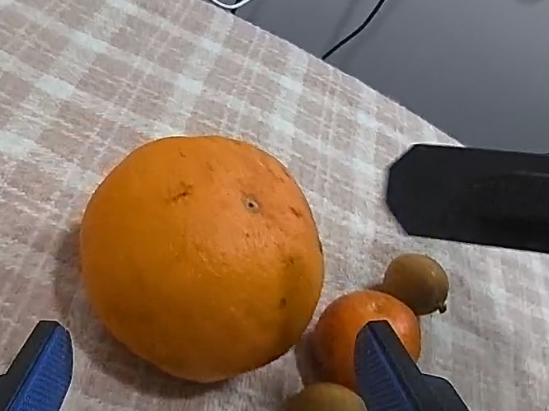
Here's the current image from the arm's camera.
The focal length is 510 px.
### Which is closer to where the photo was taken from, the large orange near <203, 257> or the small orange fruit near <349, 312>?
The large orange is nearer.

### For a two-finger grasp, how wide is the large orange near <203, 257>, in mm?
About 64 millimetres.

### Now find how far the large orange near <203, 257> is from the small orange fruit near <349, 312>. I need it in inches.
About 2.7 inches apart.

